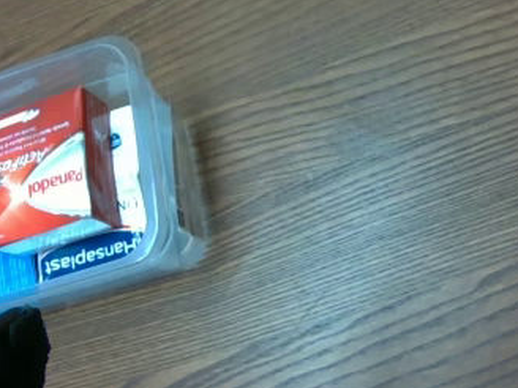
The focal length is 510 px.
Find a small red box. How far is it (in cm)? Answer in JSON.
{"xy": [54, 207], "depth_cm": 29.5}
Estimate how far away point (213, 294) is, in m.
0.336
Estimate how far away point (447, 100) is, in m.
0.338
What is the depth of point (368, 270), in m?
0.318
